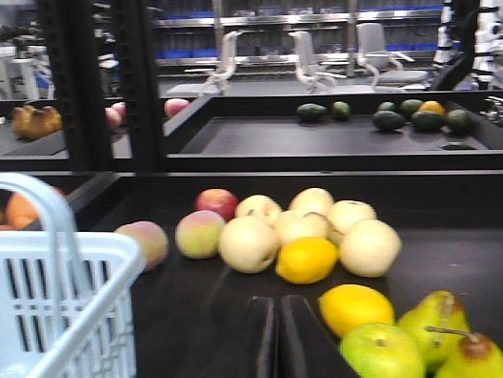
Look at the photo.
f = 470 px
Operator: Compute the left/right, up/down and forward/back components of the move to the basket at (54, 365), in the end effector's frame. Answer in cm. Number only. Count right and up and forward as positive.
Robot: -13.9, -12.8, 14.9
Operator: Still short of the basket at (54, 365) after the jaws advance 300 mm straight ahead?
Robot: Nope
